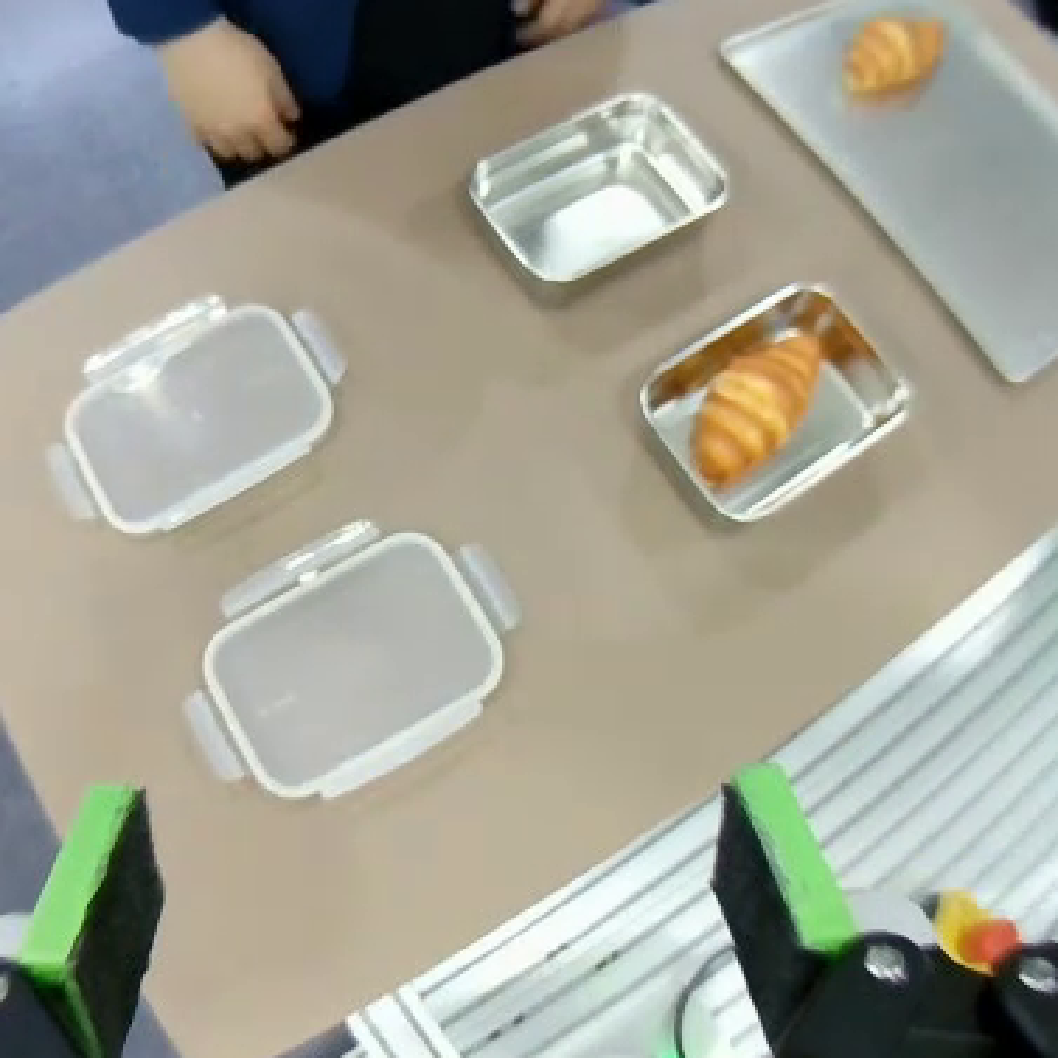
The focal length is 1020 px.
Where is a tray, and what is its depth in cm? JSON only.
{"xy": [978, 175], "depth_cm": 82.0}
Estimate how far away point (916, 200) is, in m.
0.808
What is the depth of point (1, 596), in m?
0.701
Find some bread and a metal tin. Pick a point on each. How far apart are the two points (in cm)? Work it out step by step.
Bread: pixel (759, 399), depth ≈ 69.4 cm
Metal tin: pixel (601, 183), depth ≈ 81.3 cm
Difference across the image ≈ 21.6 cm
Depth difference = 81.3 - 69.4 = 11.9 cm
Straight-line distance = √(difference across the image² + depth difference²) = √(21.6² + 11.9²) = 24.7 cm
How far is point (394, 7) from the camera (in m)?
0.803
